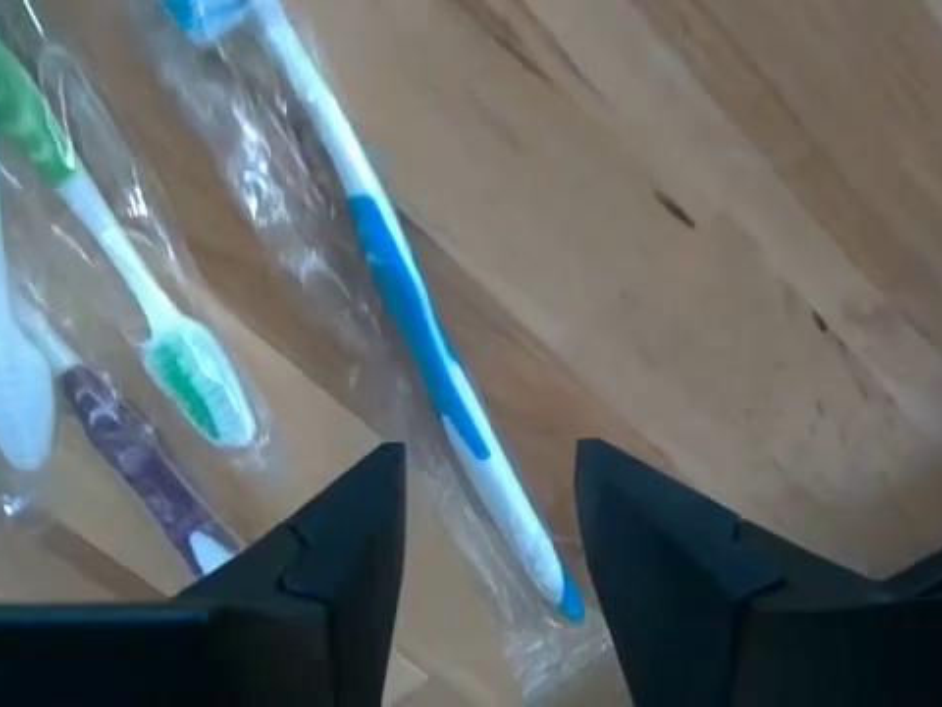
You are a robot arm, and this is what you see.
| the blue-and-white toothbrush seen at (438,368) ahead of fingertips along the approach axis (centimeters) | 3 |
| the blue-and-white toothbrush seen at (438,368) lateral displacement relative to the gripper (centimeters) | left by 1 |
